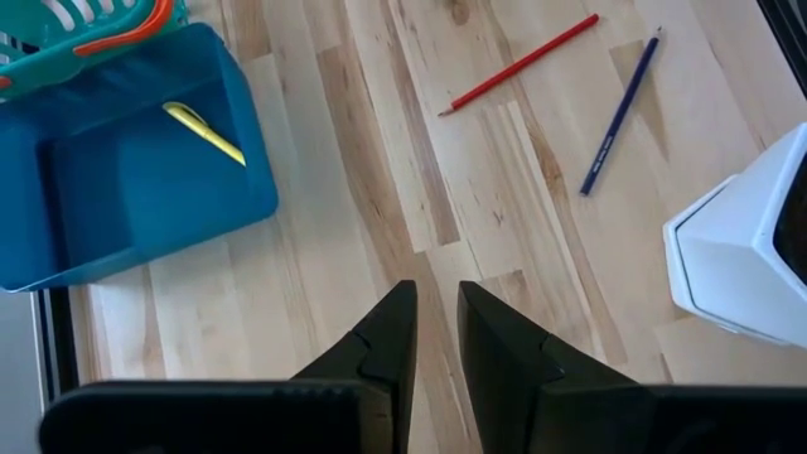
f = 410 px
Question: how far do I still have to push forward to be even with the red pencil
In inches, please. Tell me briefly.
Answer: About 13.2 inches.

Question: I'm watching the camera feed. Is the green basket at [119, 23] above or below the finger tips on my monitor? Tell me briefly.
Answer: The green basket at [119, 23] appears above the finger tips in the photo.

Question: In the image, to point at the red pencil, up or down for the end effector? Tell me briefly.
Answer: Go up.

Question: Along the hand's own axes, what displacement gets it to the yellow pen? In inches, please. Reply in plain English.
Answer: 9.9 inches to the left, 1.2 inches up and 13.7 inches forward in the hand's frame.

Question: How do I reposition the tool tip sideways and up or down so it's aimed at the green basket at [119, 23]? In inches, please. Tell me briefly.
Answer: Shift it 10.2 inches to the left and 4.1 inches up.

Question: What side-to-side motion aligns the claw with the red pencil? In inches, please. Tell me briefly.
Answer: 6.1 inches to the right.

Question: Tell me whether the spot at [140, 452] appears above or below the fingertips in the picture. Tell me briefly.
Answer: In the picture, the spot at [140, 452] is below the fingertips.

